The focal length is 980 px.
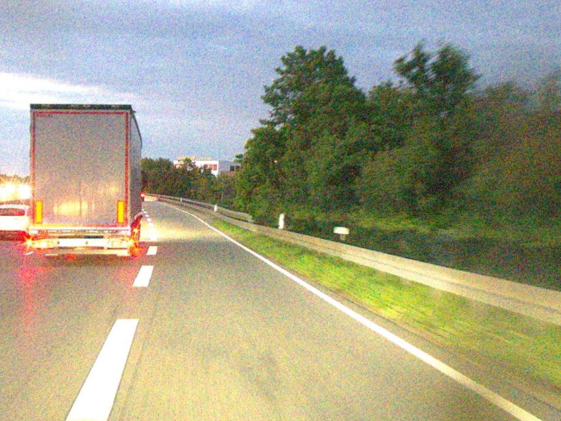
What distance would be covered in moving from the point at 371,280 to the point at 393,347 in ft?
22.8

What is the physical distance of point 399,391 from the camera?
8379mm

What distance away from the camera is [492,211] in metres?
22.2

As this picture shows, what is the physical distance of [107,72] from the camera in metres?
23.5

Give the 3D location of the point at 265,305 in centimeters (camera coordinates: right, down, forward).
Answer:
(-25, 141, 1549)

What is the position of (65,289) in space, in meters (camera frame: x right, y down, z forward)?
(-3.96, 1.39, 17.88)

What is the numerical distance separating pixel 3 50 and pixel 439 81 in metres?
12.9

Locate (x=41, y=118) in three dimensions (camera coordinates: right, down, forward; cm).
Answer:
(-572, -210, 2317)

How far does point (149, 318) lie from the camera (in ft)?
43.9

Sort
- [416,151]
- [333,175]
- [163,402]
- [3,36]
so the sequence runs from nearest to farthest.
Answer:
1. [163,402]
2. [3,36]
3. [416,151]
4. [333,175]

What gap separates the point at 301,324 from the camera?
12896 mm

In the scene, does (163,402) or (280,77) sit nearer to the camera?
(163,402)

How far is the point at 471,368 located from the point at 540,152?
36.1ft

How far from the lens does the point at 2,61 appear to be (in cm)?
2278

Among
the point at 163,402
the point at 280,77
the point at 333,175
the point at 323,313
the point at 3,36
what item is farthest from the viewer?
the point at 280,77

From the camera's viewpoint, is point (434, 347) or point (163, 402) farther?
point (434, 347)

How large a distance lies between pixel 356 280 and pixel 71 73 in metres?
9.17

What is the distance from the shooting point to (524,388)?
28.1ft

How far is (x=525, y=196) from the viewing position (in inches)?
764

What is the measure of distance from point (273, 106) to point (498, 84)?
2744 cm

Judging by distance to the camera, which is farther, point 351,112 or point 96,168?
point 351,112

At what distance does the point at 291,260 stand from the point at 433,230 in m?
5.51

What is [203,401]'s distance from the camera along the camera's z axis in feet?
25.4
